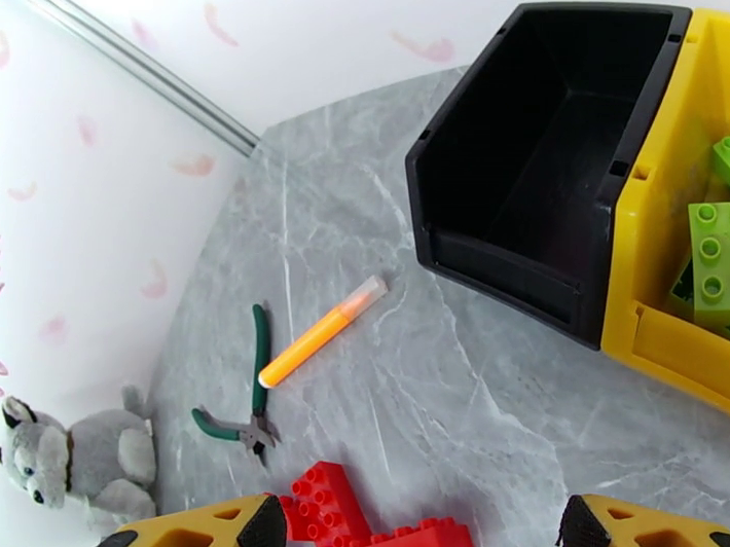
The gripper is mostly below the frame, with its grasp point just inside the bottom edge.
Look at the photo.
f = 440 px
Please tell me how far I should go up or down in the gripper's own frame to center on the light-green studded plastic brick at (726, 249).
up by 1.7 in
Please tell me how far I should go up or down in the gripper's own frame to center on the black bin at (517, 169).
up by 1.6 in
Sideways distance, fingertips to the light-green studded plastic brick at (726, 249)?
right by 4.6 in
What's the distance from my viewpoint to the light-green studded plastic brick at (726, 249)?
5.3 in
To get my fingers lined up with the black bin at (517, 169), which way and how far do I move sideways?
right by 2.4 in
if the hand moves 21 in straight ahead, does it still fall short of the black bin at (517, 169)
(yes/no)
no
